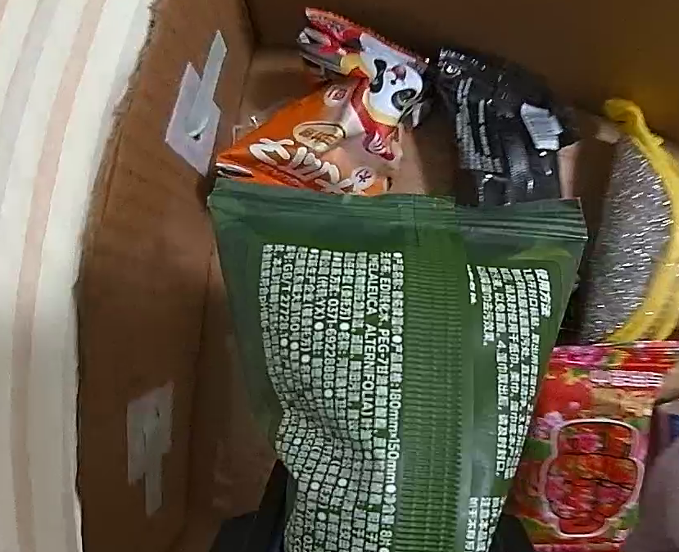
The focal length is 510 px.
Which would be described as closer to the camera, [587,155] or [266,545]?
[266,545]

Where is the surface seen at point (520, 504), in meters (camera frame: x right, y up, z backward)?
(0.080, -0.100, -0.195)

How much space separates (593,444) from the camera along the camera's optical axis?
0.188 metres

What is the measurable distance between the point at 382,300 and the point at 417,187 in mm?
152

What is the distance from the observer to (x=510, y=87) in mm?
200

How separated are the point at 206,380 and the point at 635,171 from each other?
0.683 feet

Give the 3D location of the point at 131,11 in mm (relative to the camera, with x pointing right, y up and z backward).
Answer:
(-112, 146, -229)

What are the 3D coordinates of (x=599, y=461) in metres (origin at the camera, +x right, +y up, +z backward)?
(0.114, -0.079, -0.187)

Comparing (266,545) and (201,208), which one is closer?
(266,545)

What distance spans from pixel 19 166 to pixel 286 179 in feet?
0.533

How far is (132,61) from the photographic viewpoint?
0.227m

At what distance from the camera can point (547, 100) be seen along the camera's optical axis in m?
0.203

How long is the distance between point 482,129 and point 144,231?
13.6 centimetres

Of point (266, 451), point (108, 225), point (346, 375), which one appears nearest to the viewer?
point (346, 375)

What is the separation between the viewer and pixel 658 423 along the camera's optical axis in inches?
7.86

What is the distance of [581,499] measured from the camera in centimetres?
18.9

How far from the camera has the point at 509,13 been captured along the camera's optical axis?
16.5cm

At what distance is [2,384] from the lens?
0.221 metres

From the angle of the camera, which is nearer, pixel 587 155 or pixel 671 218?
pixel 671 218

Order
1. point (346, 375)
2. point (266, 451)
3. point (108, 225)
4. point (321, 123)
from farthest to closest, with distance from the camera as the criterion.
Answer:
point (266, 451) → point (321, 123) → point (108, 225) → point (346, 375)

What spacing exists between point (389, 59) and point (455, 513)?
0.165 m

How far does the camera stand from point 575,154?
21.8cm

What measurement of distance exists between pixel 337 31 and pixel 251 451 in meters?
0.178
